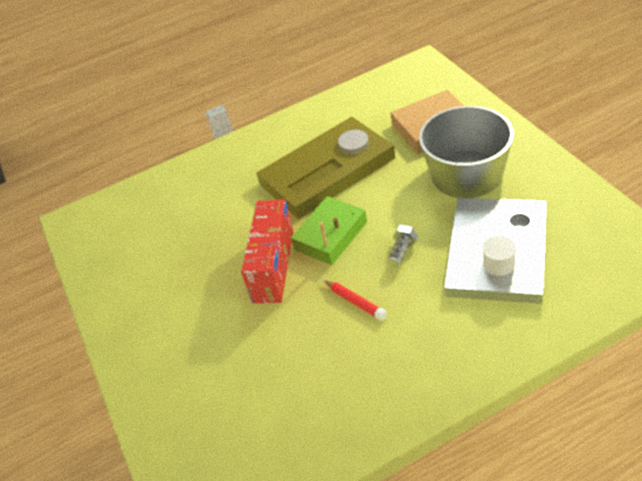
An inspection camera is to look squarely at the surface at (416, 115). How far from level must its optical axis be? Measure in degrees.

90

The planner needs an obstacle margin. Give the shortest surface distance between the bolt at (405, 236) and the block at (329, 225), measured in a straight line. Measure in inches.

2.2

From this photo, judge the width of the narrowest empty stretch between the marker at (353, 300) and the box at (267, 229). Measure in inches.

2.2

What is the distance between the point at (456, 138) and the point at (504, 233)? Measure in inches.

8.4

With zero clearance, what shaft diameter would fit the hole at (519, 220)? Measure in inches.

1.2

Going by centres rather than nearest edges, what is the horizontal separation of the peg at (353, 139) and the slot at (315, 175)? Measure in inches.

3.6

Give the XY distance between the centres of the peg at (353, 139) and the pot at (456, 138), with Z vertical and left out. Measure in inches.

7.3

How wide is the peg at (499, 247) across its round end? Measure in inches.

1.8

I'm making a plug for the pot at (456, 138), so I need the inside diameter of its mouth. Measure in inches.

5.1

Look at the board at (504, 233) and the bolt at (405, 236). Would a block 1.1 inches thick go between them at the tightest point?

Yes

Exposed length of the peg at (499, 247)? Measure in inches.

1.3

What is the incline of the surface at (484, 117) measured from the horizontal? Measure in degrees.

82

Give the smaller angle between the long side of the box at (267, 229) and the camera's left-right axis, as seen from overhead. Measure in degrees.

85

